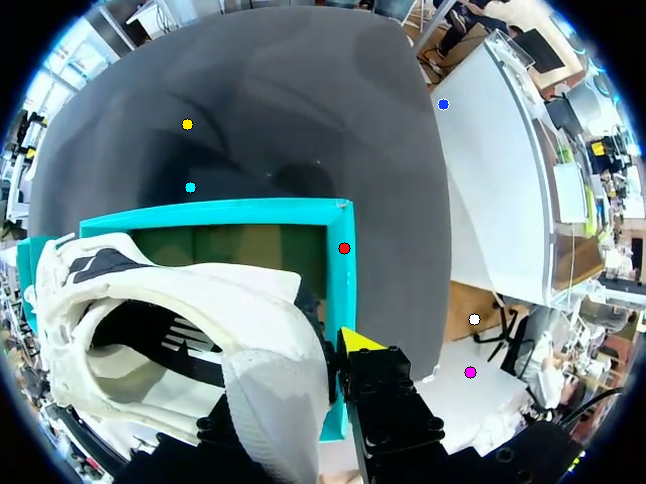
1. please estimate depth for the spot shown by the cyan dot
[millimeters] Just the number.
299
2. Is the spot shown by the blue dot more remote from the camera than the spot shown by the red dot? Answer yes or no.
yes
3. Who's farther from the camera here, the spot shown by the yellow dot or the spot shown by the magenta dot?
spot shown by the magenta dot
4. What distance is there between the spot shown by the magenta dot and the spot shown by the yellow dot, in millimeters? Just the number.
1810
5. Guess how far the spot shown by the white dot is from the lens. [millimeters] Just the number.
1218
